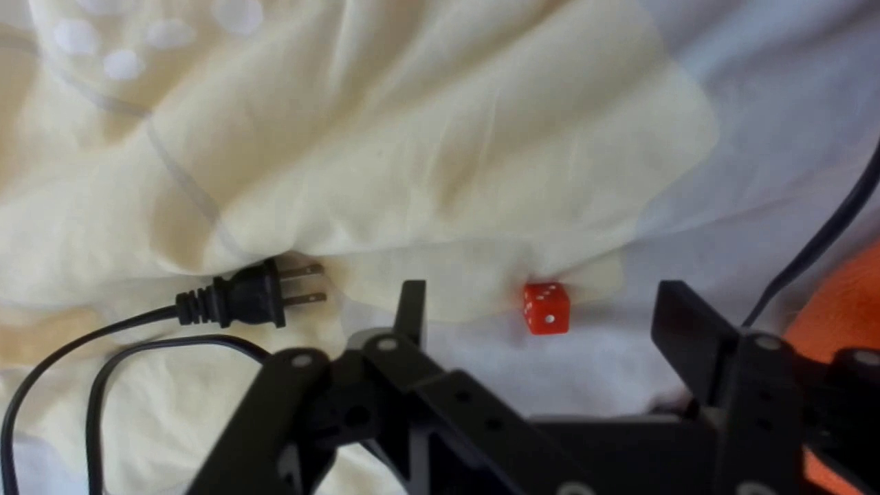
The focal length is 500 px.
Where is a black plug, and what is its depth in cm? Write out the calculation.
Position in the image: (245, 298)
Edge pixels: (250, 267), (251, 324)
Size in pixels = sqrt((251 - 250)^2 + (324 - 267)^2) = 57 px
Physical size: about 2.2 cm
Depth = focal length * physical size / size in pixels = 500 * 2.2 / 57 = 19.3 cm
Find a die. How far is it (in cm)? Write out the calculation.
Position in the image: (545, 298)
Edge pixels: (546, 283), (546, 334)
Size in pixels = 334 - 283 = 51 px
Physical size: about 2.0 cm
Depth = focal length * physical size / size in pixels = 500 * 2.0 / 51 = 19.6 cm
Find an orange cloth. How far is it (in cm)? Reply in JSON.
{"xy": [835, 324], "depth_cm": 18.5}
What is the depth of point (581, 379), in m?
0.217
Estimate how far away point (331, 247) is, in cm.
17.3
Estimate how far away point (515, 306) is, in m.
0.202
